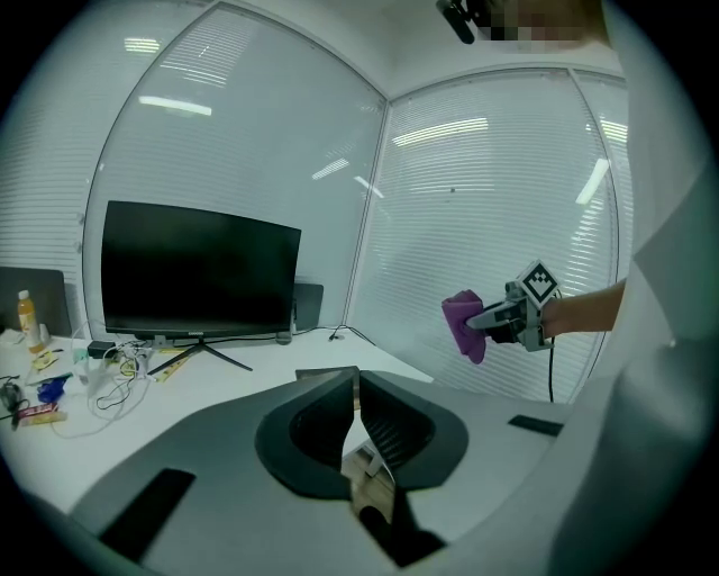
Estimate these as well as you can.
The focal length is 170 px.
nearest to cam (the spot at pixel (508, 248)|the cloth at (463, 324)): the cloth at (463, 324)
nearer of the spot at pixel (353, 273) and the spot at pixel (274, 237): the spot at pixel (274, 237)
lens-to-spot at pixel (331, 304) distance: 98.1cm
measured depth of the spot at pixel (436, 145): 68.2cm
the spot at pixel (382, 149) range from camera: 93.5cm
